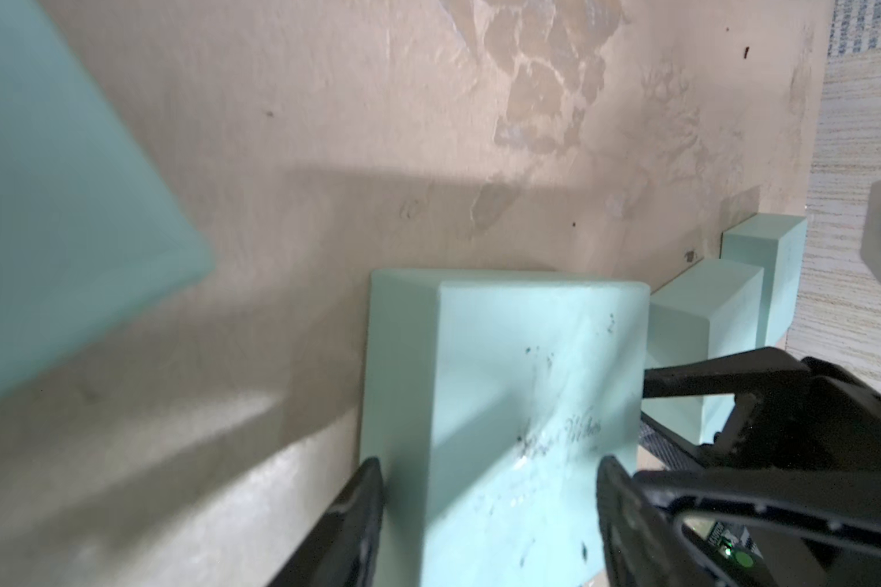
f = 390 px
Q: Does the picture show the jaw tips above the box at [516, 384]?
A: No
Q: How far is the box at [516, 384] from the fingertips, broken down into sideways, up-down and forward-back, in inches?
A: Right: 0.2 inches, up: 0.6 inches and forward: 0.4 inches
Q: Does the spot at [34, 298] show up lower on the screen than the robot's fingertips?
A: No
